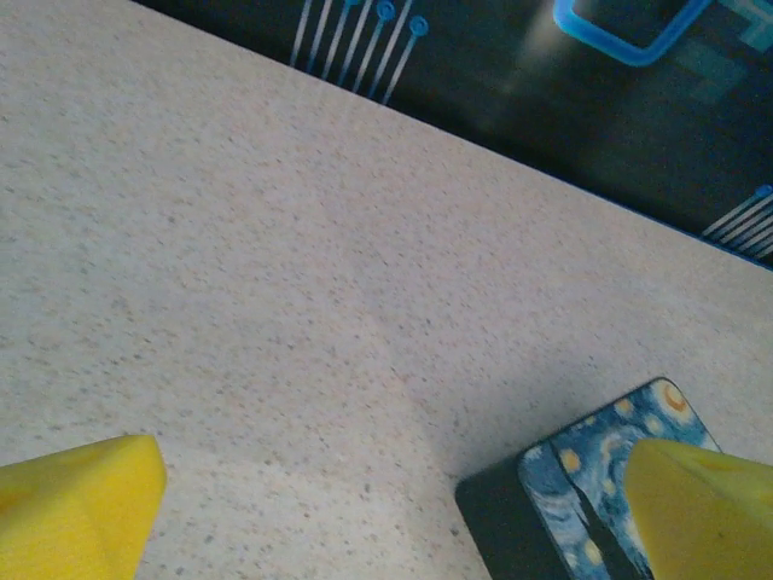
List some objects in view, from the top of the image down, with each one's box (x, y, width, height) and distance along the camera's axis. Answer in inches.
1. black desk mat: [136, 0, 637, 266], 21.3 in
2. starry night box: [457, 378, 262, 202], 10.0 in

